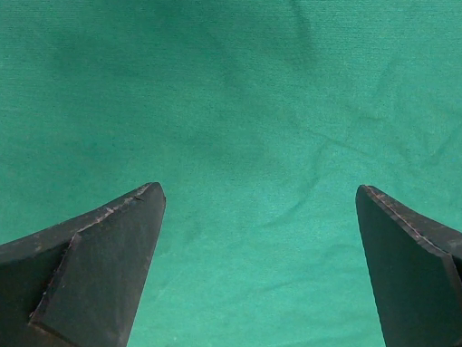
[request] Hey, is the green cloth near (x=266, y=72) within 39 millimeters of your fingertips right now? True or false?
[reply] false
